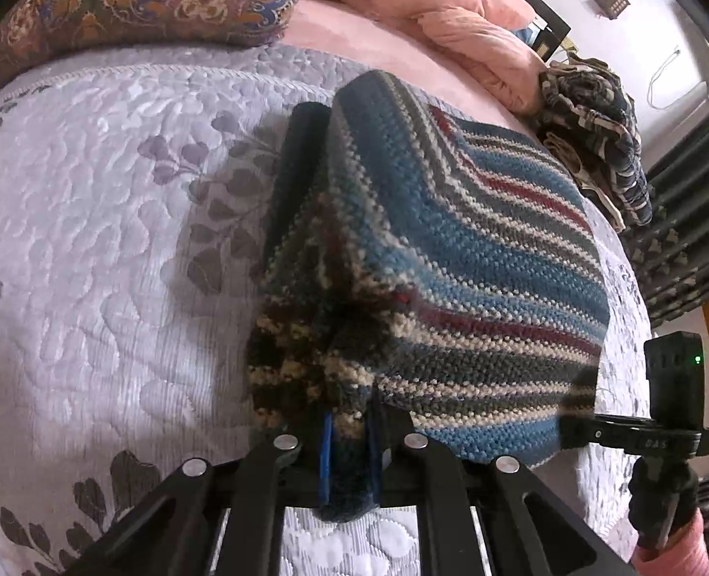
Input: Depth check: is the spot at pixel [174, 351] in front of the spot at pixel [167, 79] from the camera's point of view?
Output: Yes.
Input: Give me the range from the camera to the spot at pixel [247, 314]. Measure in centimeters. Tell me briefly.
Output: About 13.8 centimeters.
Input: Give me the depth of the spot at pixel [191, 150]. Measure in centimeters. Answer in a sentence.
Output: It's 16.8 centimeters away.
